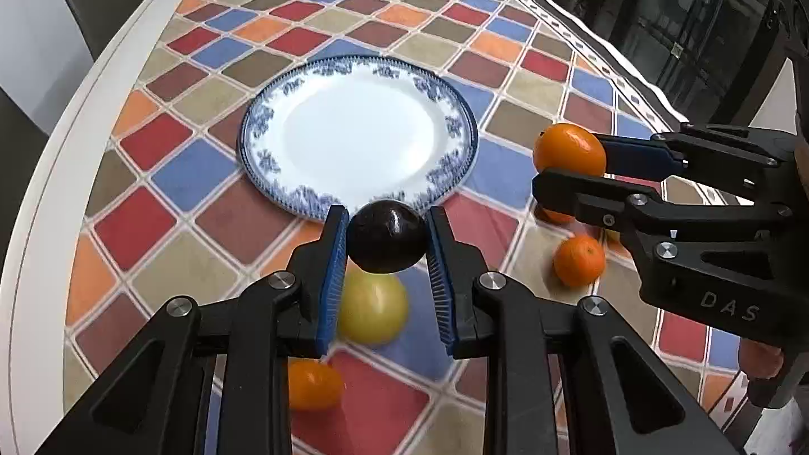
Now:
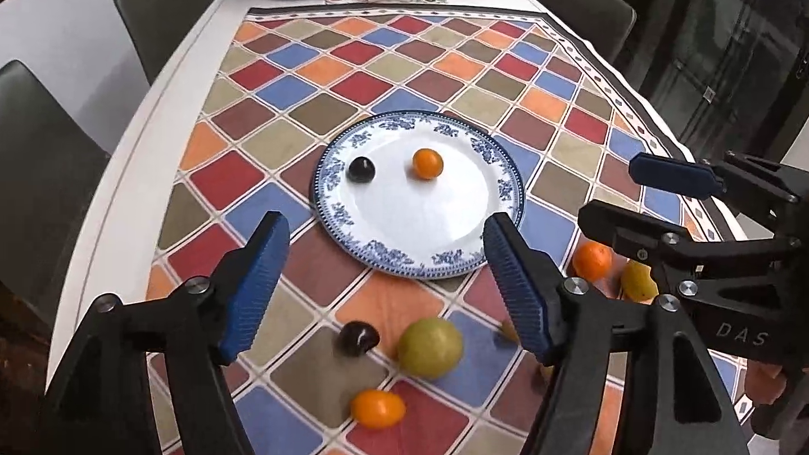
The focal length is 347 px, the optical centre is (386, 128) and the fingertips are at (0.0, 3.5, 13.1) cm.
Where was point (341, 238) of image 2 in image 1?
[266, 187]
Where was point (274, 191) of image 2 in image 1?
[201, 146]
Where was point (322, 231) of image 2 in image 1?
[248, 183]
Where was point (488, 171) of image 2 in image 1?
[434, 110]
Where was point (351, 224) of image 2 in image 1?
[278, 171]
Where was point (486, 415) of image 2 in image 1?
[450, 390]
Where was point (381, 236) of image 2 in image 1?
[310, 181]
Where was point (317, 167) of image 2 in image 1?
[245, 116]
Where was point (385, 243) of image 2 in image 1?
[315, 189]
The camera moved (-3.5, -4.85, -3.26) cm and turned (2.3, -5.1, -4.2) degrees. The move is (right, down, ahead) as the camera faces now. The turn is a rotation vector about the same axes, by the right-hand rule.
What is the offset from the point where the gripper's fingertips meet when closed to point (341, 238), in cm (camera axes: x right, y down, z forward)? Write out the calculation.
Match in image 1: (266, 187)
Lens distortion: too large to triangulate
Depth ≈ 29.6 cm
Right of the camera ≈ -4.0 cm
Down from the camera ≈ 9.8 cm
Offset = (right, down, depth) - fingertips = (-4.0, 9.8, 29.6) - (0.0, 3.5, 13.1) = (-4.0, 6.3, 16.5) cm
Would the fingertips close on that exact spot? no
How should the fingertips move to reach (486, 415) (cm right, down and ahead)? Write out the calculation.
Match in image 1: (450, 390)
Lens distortion: too large to triangulate
Depth ≈ 18.8 cm
Right of the camera ≈ 7.6 cm
Down from the camera ≈ 21.8 cm
Offset = (right, down, depth) - fingertips = (7.6, 21.8, 18.8) - (0.0, 3.5, 13.1) = (7.6, 18.3, 5.7) cm
Would the fingertips close on that exact spot? no
